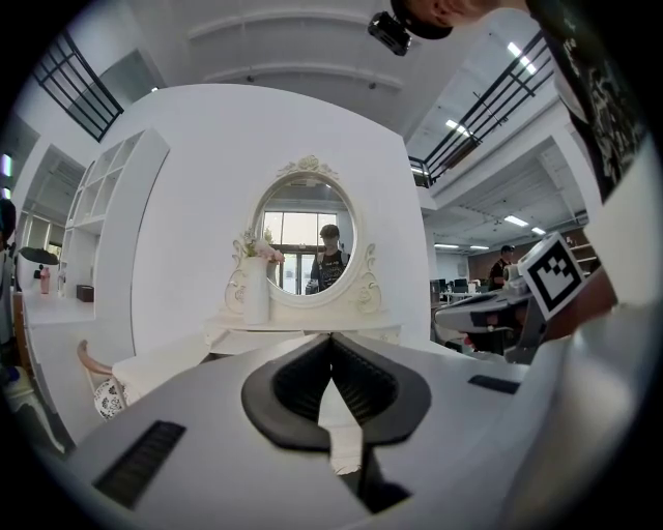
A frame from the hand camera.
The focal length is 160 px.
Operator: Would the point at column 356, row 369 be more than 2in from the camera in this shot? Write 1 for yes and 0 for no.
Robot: 1
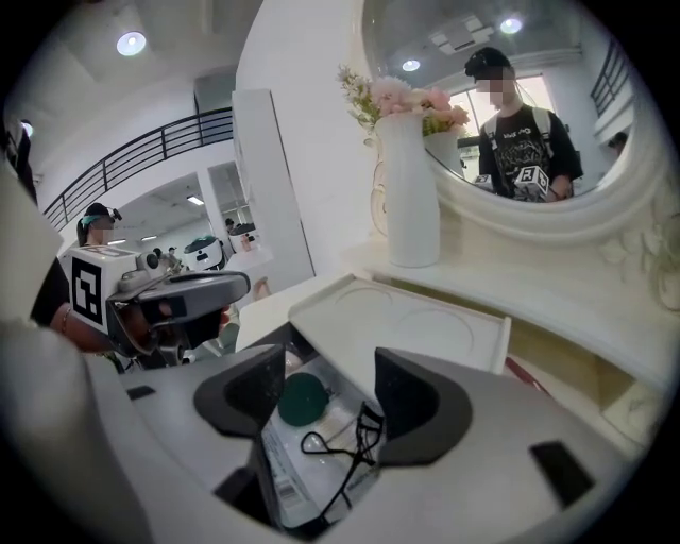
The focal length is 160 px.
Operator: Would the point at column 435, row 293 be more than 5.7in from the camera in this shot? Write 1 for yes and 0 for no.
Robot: 1
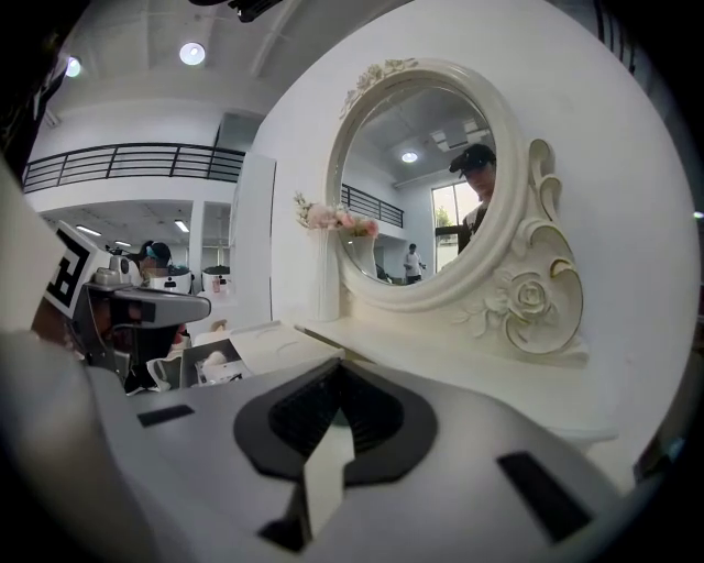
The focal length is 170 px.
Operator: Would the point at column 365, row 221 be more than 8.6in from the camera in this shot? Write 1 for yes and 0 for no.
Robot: 1
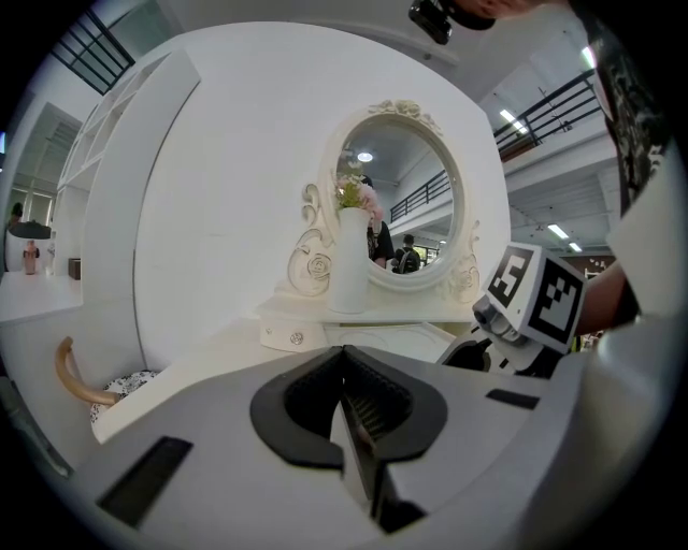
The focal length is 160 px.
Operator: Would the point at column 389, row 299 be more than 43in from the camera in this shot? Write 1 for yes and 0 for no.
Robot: 0
